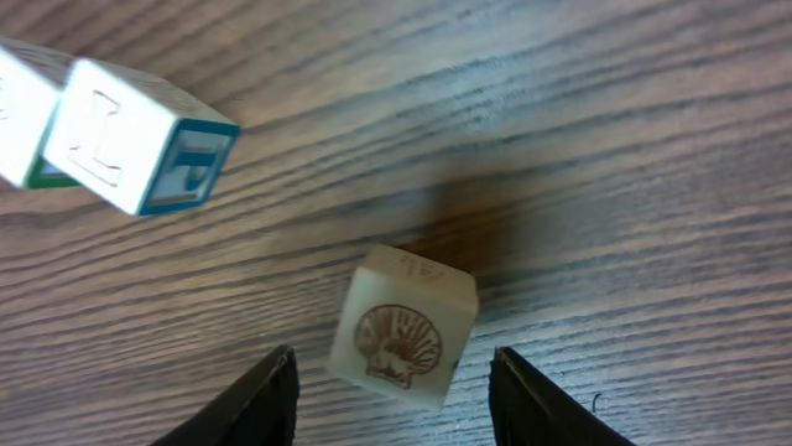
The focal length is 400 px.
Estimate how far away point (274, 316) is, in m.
0.134
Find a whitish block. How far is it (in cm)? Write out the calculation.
Pixel: (34, 66)
Edge pixels: (38, 47), (38, 187)
Size in pixels = 187 − 47 = 140 px
Real size ≈ 4.0 cm
Depth = focal length × real size / size in pixels = 400 × 4.0 / 140 = 11.4 cm
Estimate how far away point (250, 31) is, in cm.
12.2
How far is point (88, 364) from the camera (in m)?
0.149
